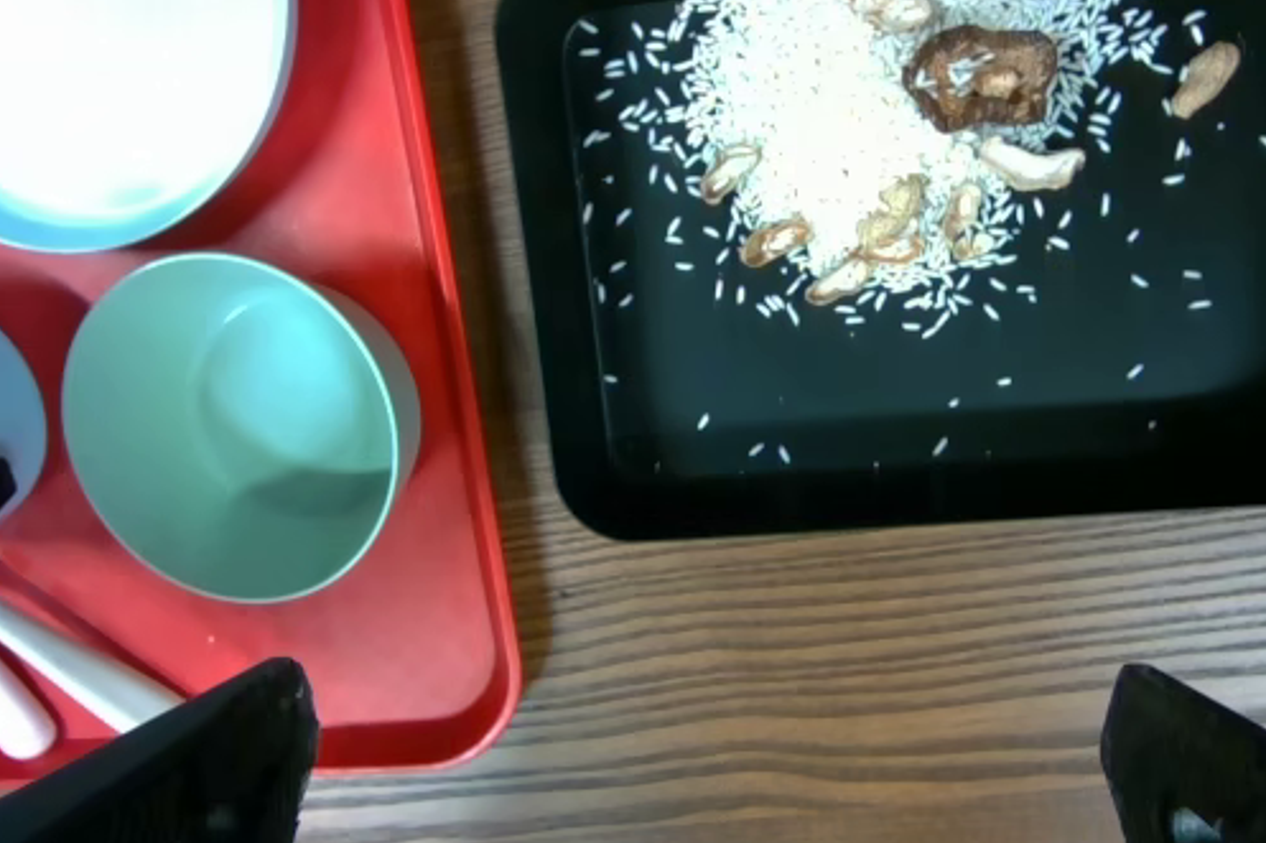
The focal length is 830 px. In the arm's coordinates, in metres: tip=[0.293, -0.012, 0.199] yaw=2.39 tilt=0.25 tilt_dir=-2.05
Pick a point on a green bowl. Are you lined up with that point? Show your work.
Green bowl: at (243, 411)
Going straight down, the gripper lands at: (750, 391)
Gap right in the picture: about -0.196 m
Gap up in the picture: about -0.013 m
Picture right, in the arm's axes = (cos(yaw), sin(yaw)) = (cos(2.39), sin(2.39)) = (-0.731, 0.683)
Picture up, in the arm's axes = (-sin(yaw), cos(yaw)) = (-0.683, -0.731)
Move = gap right * picture right + gap up * picture up = -0.196 * (-0.731, 0.683) + (-0.013) * (-0.683, -0.731) = (0.152, -0.124) m
Target = tip + move = (0.293, -0.012) + (0.152, -0.124) = (0.445, -0.136) m
Distance to move = sqrt(0.152^2 + (-0.124)^2) = 0.196 m
Lined up (within 0.02 m)? 0.196 >= 0.02, so no
